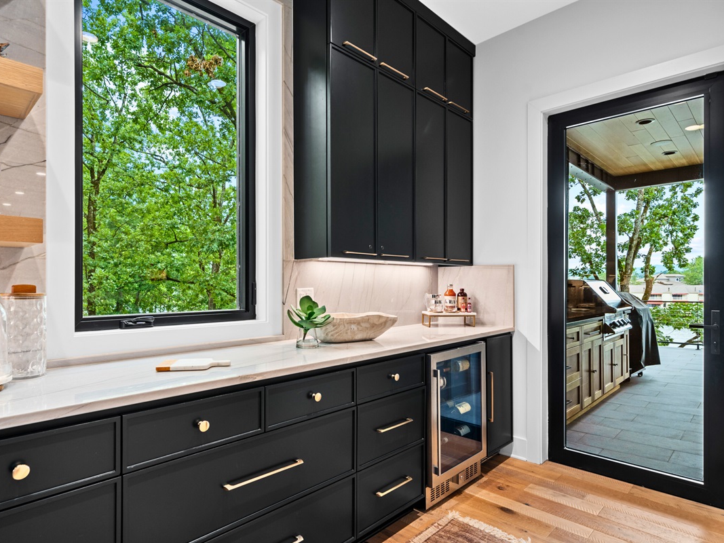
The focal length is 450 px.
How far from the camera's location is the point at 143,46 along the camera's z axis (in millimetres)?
1999

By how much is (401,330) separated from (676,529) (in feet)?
5.47

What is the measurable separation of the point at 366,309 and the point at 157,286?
1297 mm

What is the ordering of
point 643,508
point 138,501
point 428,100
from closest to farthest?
point 138,501 → point 643,508 → point 428,100

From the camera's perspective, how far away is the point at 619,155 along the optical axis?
273 centimetres

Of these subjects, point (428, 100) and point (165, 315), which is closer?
point (165, 315)

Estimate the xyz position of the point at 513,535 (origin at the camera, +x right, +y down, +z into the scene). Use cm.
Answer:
(69, 121, 205)

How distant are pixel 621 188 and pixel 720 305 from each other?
833mm

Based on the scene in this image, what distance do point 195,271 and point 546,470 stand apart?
7.88 feet

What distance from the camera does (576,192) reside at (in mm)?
2917

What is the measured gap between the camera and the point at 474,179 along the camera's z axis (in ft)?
10.8

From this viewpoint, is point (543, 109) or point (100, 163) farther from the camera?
point (543, 109)

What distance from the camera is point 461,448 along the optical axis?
249 cm

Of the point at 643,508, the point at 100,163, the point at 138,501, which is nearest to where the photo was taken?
the point at 138,501

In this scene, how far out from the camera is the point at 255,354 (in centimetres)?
190

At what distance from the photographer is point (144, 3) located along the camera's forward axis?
2.01 metres

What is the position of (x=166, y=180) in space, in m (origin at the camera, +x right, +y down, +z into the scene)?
(-0.90, -0.42, 2.06)

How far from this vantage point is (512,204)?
3061mm

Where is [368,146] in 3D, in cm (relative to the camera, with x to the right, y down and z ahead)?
(3, -68, 246)

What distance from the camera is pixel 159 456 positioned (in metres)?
1.28

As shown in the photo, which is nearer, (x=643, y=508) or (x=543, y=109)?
(x=643, y=508)

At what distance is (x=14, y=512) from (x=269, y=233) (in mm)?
1540

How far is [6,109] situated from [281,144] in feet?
3.92
